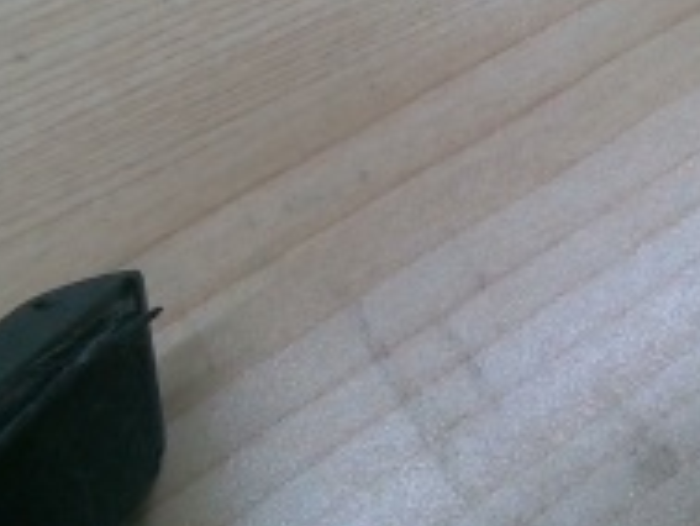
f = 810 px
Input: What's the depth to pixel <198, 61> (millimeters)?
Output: Estimated at 129mm.
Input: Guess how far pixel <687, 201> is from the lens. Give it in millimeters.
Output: Approximately 107mm.
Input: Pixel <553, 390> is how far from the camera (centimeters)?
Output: I'd estimate 9.9cm.
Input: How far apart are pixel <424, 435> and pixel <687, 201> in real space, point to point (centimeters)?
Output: It's about 4.9cm.
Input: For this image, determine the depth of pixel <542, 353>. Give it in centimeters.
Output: Its depth is about 10.1cm.
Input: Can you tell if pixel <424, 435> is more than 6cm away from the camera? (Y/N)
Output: Y
